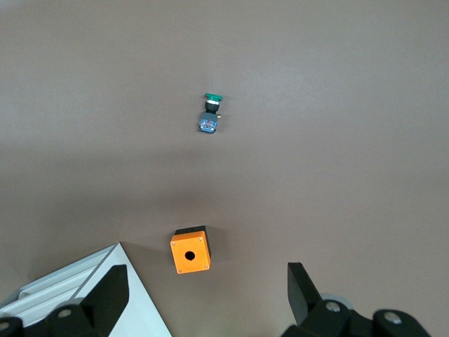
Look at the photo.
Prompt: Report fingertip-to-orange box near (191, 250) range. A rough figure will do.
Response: around 44 cm

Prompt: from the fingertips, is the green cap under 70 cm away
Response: yes

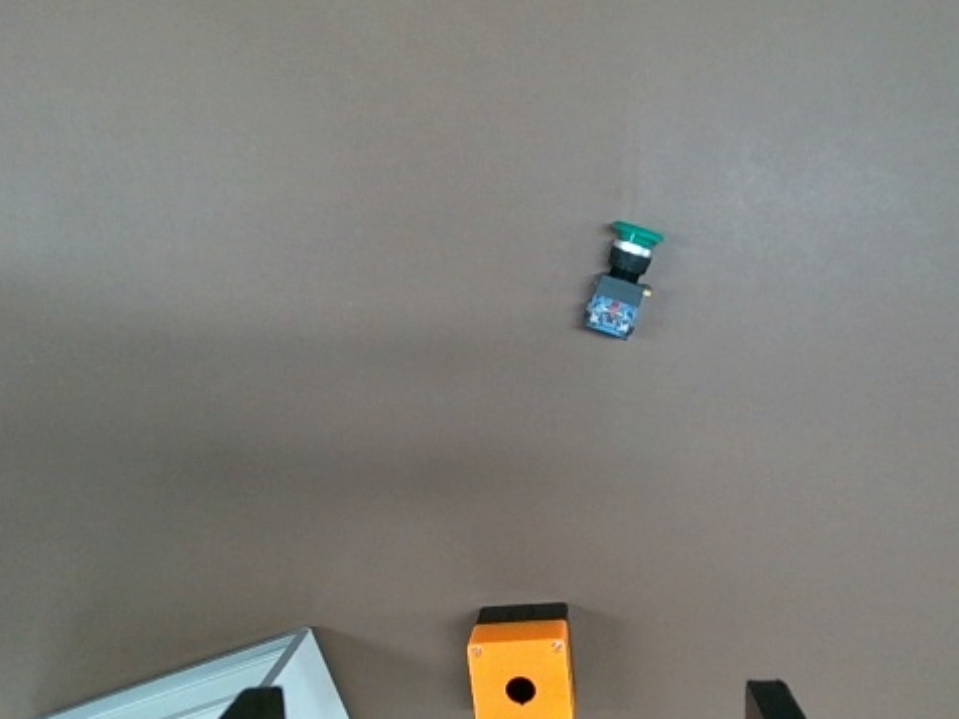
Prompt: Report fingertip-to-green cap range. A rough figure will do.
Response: around 42 cm

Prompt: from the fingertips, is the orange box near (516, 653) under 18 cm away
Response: no

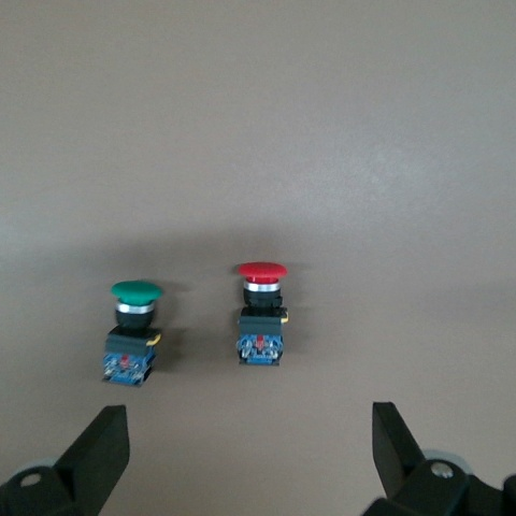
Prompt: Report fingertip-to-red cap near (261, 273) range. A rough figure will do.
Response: around 16 cm

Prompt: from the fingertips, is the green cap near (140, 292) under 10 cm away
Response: no

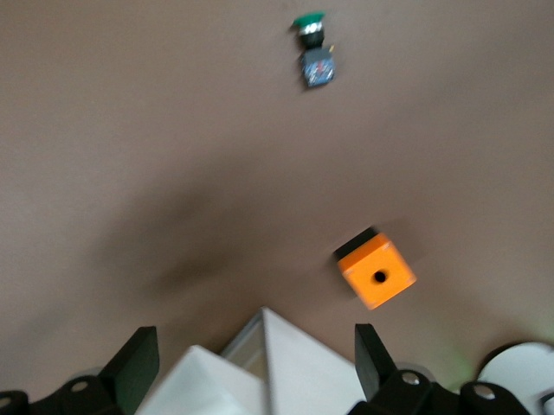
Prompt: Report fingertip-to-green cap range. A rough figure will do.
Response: around 36 cm

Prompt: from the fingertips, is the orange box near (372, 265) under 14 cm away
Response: no

